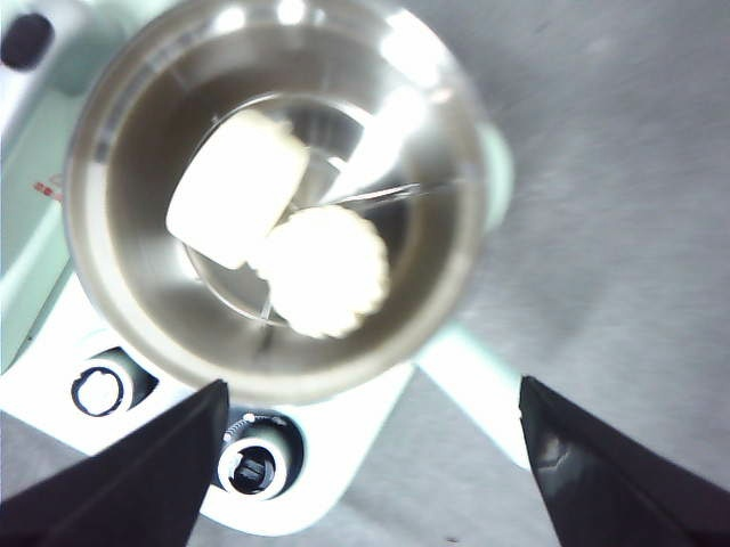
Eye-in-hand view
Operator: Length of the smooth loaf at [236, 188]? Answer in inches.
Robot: 2.5 inches
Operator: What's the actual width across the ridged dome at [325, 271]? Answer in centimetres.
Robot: 5.4 centimetres
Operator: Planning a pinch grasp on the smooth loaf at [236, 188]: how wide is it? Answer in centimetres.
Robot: 3.9 centimetres
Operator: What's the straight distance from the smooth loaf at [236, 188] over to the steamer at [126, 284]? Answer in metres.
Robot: 0.054 metres
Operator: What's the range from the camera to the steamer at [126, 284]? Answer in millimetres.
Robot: 192 millimetres
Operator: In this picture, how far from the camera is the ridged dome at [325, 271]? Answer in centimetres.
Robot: 20.7 centimetres
